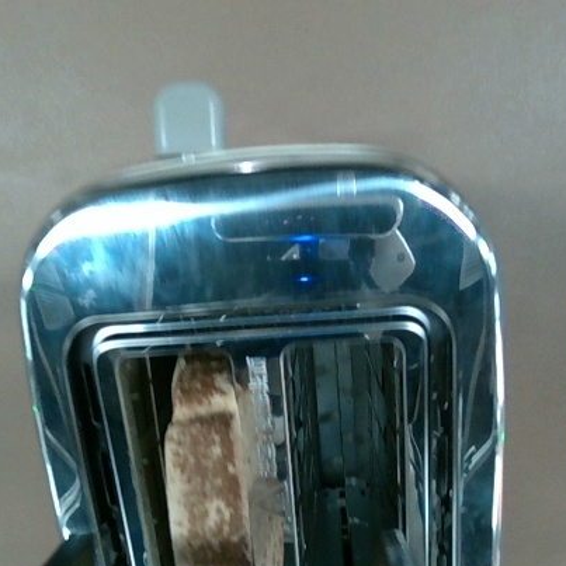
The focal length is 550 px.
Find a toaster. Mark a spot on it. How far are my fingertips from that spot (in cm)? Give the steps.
Where the fingertips would meet: pixel (237, 548), depth ≈ 16.4 cm
Toaster: pixel (327, 267), depth ≈ 15.5 cm
Ahead = object depth - fingertip depth = 15.5 - 16.4 = -0.9 cm
Right of the fingertips ≈ 2.6 cm
Down from the fingertips ≈ -8.4 cm
Straight-line distance = √(ahead² + right² + down²) = √((-0.9)² + 2.6² + (-8.4)²) = 8.8 cm
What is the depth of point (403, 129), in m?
0.315
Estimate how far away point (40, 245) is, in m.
0.163
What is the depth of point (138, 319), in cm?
16.4
